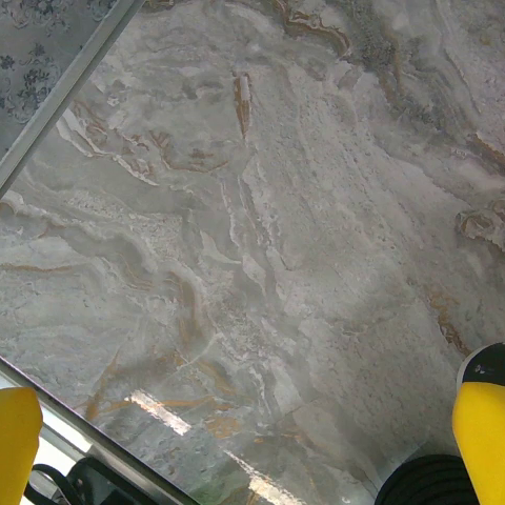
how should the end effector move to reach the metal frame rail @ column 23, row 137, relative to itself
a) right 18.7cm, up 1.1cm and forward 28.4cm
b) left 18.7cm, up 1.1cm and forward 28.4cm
b
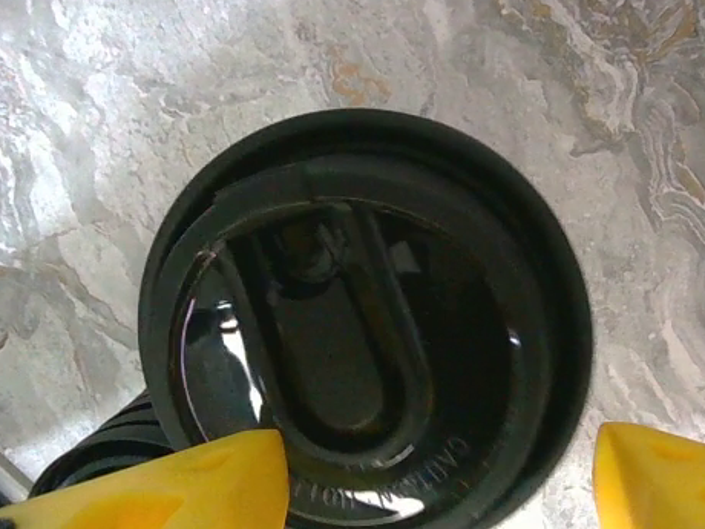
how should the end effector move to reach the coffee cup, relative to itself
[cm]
Left 1.3cm, up 1.4cm and forward 1.4cm
